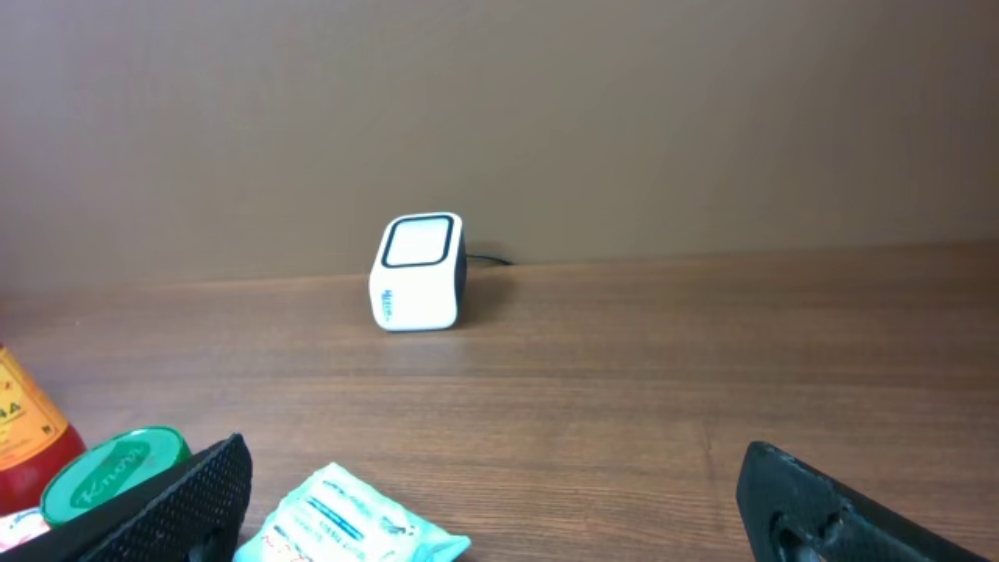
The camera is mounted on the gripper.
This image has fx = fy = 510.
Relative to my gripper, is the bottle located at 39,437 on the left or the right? left
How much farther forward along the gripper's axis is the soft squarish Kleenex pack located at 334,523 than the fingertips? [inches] about 4.9in
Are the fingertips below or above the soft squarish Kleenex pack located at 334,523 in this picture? above
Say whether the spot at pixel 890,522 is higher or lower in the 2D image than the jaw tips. lower
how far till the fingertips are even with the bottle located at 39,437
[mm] about 192mm
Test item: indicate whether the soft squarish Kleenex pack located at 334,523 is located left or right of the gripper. left
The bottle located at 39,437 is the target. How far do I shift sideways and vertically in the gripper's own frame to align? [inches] 12.3in left, 6.7in down
